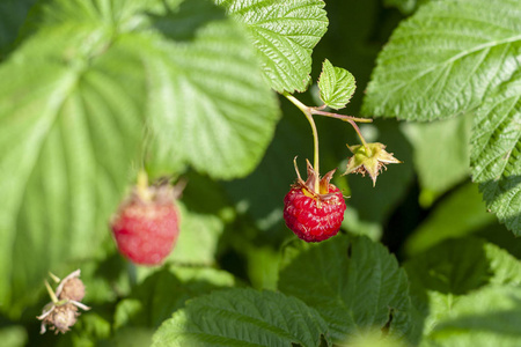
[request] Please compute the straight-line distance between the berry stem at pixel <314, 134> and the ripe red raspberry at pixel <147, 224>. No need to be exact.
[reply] roughly 6 centimetres
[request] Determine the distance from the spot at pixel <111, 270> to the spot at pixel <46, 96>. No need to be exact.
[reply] roughly 13 centimetres
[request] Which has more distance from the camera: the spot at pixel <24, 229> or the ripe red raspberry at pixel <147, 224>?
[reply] the ripe red raspberry at pixel <147, 224>
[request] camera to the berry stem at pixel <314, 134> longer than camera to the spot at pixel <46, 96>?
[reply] yes
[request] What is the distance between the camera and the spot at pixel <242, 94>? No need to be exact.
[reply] roughly 16 centimetres
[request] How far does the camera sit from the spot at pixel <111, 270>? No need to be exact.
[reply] roughly 27 centimetres
